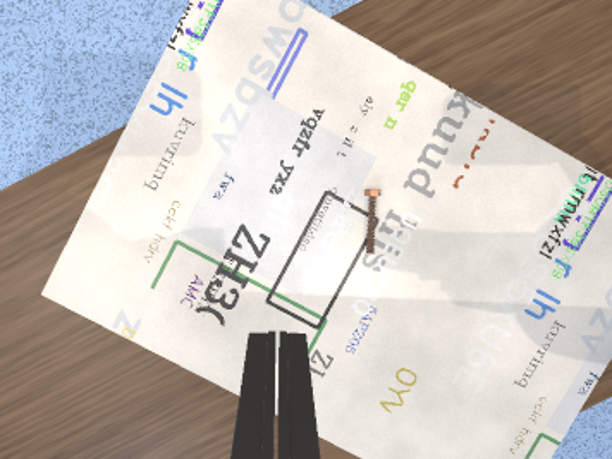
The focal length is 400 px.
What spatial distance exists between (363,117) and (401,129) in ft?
0.06

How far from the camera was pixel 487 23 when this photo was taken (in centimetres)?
19.6

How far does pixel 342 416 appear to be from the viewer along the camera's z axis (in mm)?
185

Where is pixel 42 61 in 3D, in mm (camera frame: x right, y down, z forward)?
(-124, -78, 177)

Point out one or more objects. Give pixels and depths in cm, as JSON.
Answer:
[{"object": "bolt", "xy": [372, 219], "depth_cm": 17.7}, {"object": "book", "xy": [284, 231], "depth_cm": 17.9}]

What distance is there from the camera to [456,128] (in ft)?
0.60

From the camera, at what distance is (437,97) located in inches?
7.18

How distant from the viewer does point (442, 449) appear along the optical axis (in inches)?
7.51

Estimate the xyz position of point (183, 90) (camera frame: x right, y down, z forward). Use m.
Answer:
(-0.055, -0.061, 0.171)

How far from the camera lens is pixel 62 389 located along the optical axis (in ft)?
0.61

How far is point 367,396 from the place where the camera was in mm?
186

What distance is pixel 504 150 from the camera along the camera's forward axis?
18.7 centimetres
